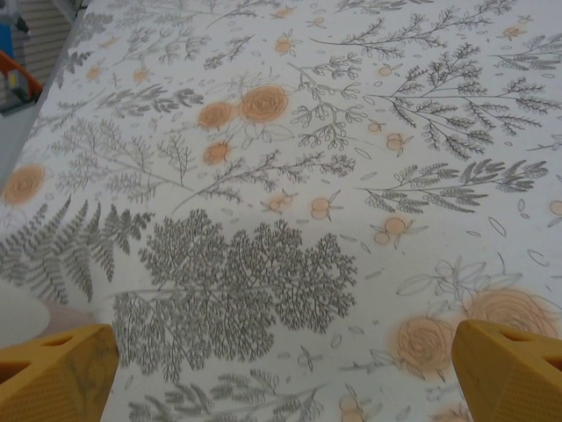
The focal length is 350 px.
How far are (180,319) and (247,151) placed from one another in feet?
0.41

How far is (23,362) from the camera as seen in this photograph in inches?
2.82

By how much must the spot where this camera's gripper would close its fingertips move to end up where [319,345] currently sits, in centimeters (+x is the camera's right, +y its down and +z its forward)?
(2.1, 3.8, 9.4)

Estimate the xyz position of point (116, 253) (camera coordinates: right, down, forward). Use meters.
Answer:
(-0.113, 0.030, 0.242)

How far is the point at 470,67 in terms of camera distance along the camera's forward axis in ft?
0.82

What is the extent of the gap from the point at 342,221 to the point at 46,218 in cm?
23.0

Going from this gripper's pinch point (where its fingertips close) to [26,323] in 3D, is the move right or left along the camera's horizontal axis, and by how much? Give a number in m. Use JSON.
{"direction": "left", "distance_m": 0.123}

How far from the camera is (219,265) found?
0.22 meters

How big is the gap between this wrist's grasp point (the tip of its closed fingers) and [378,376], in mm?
107

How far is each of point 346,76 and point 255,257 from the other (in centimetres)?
16.0

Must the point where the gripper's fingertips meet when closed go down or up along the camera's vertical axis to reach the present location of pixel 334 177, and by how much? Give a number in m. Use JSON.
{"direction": "up", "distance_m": 0.058}

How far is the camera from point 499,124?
224mm

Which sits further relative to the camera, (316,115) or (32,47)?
(32,47)

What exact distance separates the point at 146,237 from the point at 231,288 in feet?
0.25

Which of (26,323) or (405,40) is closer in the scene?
(26,323)

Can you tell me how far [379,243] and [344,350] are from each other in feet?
0.21

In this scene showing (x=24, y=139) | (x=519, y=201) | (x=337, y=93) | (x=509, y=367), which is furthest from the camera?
(x=24, y=139)

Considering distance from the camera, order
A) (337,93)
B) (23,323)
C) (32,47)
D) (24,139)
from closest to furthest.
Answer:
(23,323) < (337,93) < (24,139) < (32,47)

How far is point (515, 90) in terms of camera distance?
0.23m

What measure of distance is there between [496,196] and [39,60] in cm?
51.7

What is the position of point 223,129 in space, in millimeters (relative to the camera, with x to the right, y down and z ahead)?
(-42, -64, 274)

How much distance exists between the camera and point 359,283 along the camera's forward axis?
197mm

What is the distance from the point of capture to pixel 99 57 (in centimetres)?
35.7

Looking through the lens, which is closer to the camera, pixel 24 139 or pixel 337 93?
pixel 337 93

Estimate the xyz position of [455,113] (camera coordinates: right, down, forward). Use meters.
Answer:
(0.122, -0.067, 0.235)

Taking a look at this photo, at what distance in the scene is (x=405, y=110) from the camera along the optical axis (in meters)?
0.24

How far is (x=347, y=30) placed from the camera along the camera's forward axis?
0.969 feet
